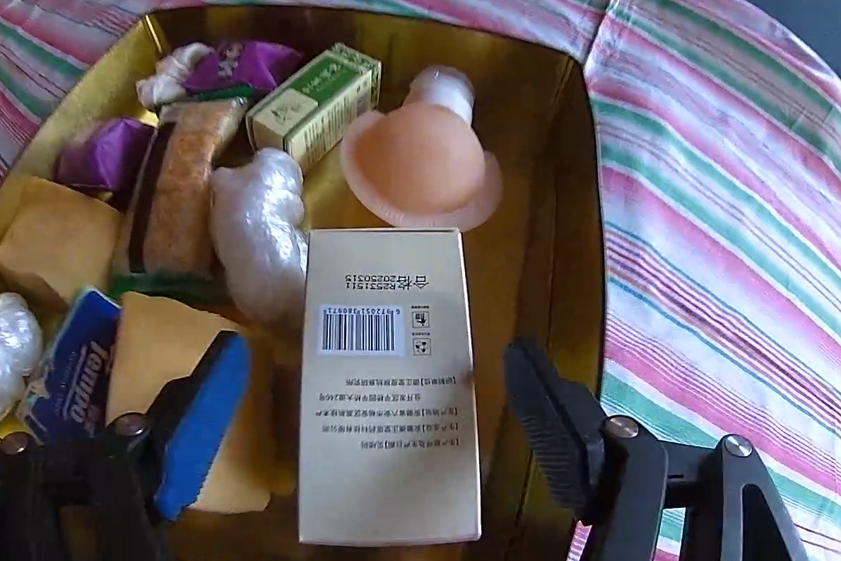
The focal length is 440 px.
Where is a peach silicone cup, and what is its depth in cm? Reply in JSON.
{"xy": [420, 165], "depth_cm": 18.0}
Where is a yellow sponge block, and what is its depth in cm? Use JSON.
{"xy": [181, 362], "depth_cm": 12.6}
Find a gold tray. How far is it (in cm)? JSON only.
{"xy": [579, 221], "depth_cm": 16.6}
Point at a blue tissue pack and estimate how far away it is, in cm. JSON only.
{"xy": [77, 379], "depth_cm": 13.7}
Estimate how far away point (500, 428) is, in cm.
16.0
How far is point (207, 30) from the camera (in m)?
0.249
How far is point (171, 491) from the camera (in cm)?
6.1
